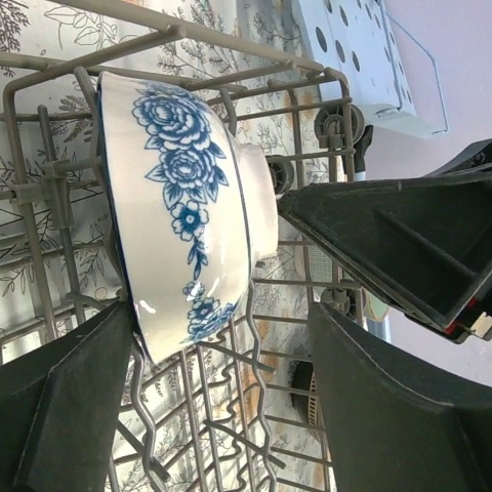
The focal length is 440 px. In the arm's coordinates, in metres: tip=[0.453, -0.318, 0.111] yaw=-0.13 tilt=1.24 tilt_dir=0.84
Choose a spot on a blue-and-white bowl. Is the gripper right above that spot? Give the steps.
Blue-and-white bowl: at (192, 195)
Going straight down, the gripper lands at: (218, 305)
Error right in the picture ≈ -0.019 m
Error up in the picture ≈ 0.035 m
Picture right, in the arm's axes = (cos(yaw), sin(yaw)) = (cos(-0.13), sin(-0.13)) = (0.992, -0.130)
Picture up, in the arm's axes = (-sin(yaw), cos(yaw)) = (0.130, 0.992)
Move = error right × picture right + error up × picture up = -0.019 × (0.992, -0.130) + 0.035 × (0.130, 0.992) = (-0.014, 0.037) m
Target = tip + move = (0.453, -0.318) + (-0.014, 0.037) = (0.439, -0.281) m
Distance to move = √((-0.014)² + 0.037²) = 0.040 m
Lined up (within 0.02 m)? 0.040 ≥ 0.02, so no
